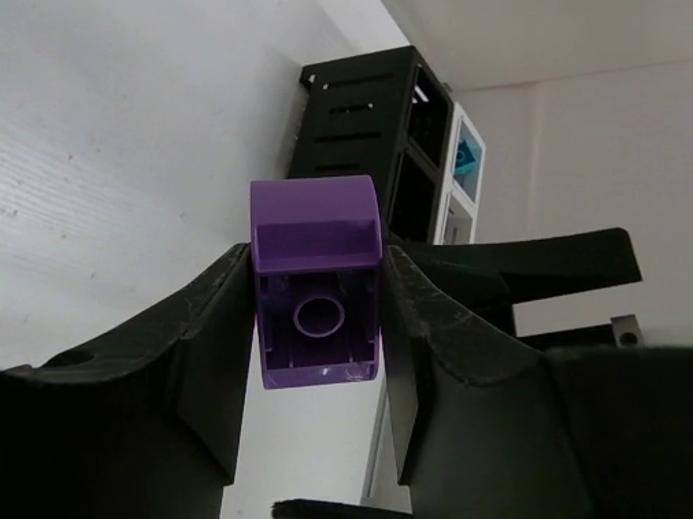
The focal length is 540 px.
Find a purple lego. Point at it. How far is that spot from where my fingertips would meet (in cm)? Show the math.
Where the fingertips would meet: pixel (315, 256), depth ≈ 14.9 cm
Purple lego: pixel (315, 228), depth ≈ 13.2 cm
Ahead = object depth − fingertip depth = 13.2 − 14.9 = -1.7 cm
Right of the fingertips ≈ 0.1 cm
Down from the fingertips ≈ -0.9 cm
Total distance = √(ahead² + right² + down²) = √((-1.7)² + 0.1² + (-0.9)²) = 1.9 cm
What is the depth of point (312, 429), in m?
0.574
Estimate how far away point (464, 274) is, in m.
0.196
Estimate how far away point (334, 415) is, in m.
0.609
